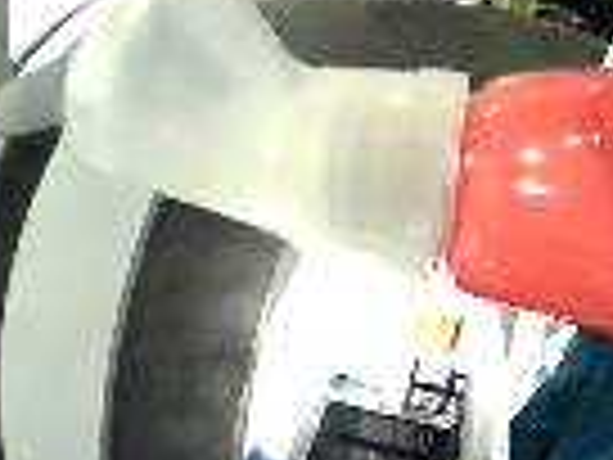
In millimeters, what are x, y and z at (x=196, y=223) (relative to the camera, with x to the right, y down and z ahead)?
(-718, -62, 2255)

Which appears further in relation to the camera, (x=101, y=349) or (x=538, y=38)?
(x=101, y=349)

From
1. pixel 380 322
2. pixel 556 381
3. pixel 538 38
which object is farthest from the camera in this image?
pixel 380 322

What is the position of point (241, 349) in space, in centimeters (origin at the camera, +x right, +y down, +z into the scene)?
(-60.5, 103.1, 292.1)

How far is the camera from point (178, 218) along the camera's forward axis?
2.095m

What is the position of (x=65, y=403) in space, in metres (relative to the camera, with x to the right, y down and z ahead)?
(-1.504, 0.922, 1.674)

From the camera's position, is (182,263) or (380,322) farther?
(380,322)

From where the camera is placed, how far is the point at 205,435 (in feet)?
8.314

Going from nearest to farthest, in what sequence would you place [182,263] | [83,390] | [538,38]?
[538,38] → [83,390] → [182,263]

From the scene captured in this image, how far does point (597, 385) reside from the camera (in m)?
0.188

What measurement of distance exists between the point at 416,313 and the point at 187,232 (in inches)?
151.32

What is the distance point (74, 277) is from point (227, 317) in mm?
1220

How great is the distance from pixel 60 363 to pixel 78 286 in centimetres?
47.7

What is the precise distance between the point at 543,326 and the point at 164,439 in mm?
2551

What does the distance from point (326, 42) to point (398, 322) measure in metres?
4.265

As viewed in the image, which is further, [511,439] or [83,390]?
[83,390]

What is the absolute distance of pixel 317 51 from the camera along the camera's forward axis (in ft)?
5.186

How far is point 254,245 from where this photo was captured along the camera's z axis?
9.633 feet

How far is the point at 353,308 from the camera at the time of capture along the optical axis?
16.500 ft

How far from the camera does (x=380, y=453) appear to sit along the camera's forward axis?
341.7 centimetres

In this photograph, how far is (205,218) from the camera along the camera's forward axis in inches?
92.04

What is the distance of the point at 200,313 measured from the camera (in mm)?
2406

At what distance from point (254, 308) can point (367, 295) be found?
2418mm
